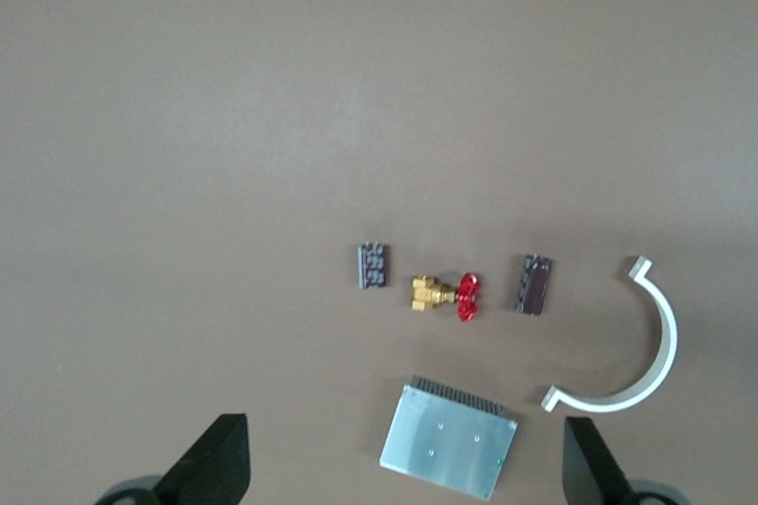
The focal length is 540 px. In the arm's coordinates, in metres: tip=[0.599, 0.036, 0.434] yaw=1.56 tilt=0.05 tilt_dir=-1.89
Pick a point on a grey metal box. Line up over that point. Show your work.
Grey metal box: pixel (449, 440)
Going straight down, the gripper lands at: (449, 270)
Offset right in the image ≈ -0.002 m
Offset up in the image ≈ -0.184 m
Image right, in the arm's axes = (cos(yaw), sin(yaw)) = (cos(1.56), sin(1.56)) = (0.011, 1.000)
Image up, in the arm's axes = (-sin(yaw), cos(yaw)) = (-1.000, 0.011)
Move = offset right × image right + offset up × image up = -0.002 × (0.011, 1.000) + (-0.184) × (-1.000, 0.011) = (0.184, -0.004) m
Goal = tip + move = (0.599, 0.036) + (0.184, -0.004) = (0.783, 0.032) m
Distance to move = √(0.184² + (-0.004)²) = 0.184 m
Already lined up (within 0.02 m)? 0.184 ≥ 0.02, so no
